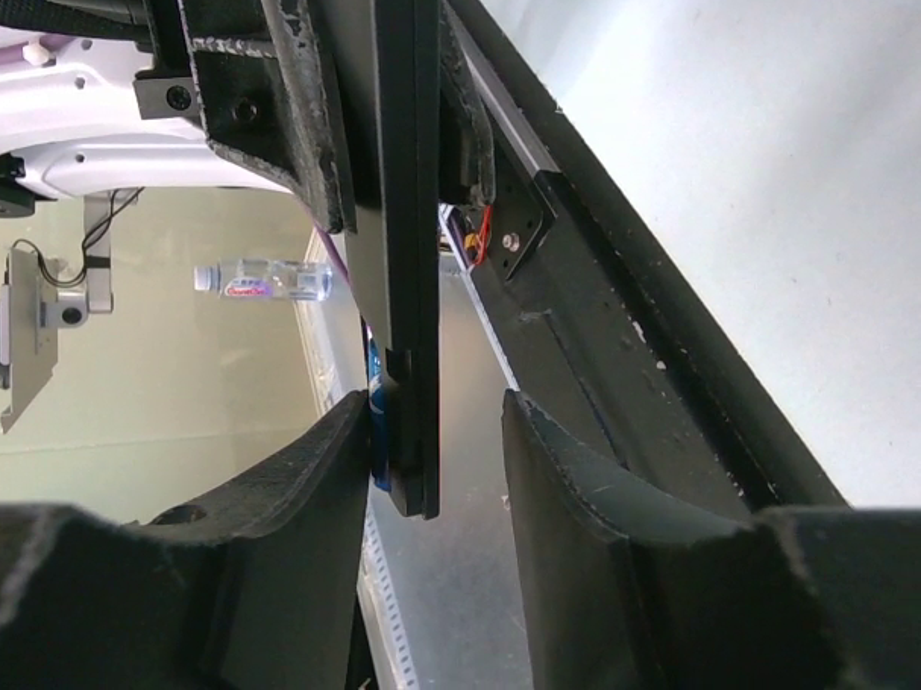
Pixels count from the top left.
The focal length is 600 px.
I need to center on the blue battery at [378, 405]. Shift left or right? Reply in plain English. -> Left, that's it.
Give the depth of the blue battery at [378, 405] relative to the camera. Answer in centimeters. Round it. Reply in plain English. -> The depth is 12 centimeters.
